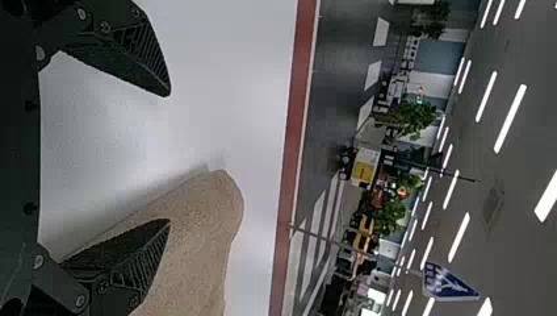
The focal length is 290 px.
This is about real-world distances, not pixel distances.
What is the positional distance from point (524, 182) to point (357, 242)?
504.8cm

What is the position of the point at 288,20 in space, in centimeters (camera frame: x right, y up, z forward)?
(1.4, 19.4, 40.4)

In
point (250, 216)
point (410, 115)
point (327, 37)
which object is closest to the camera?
point (250, 216)

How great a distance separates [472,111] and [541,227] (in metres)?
6.10

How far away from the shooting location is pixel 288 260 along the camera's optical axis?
402.8cm

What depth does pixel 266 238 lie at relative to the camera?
0.52 meters

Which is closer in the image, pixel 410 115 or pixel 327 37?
pixel 327 37

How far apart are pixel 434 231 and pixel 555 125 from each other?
618.8 centimetres

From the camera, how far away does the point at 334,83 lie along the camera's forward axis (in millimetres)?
3985

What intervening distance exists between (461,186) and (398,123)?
2400 mm

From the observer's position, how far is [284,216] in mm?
3392

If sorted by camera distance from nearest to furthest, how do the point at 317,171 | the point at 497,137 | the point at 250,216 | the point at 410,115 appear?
the point at 250,216 → the point at 317,171 → the point at 497,137 → the point at 410,115

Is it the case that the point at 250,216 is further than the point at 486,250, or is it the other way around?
the point at 486,250

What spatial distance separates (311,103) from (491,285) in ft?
12.41

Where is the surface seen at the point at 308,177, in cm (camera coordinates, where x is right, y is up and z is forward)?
(40.7, -28.0, 394.1)

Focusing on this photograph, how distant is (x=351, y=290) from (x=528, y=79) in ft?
24.99

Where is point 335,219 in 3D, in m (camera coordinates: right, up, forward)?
(1.346, -1.471, 6.717)

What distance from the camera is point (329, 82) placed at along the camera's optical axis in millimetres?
3752

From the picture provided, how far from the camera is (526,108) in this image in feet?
15.22

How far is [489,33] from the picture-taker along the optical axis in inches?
351.16

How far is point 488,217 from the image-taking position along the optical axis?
4.97m

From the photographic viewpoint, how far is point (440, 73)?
13.41 m

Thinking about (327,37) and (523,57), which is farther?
(523,57)
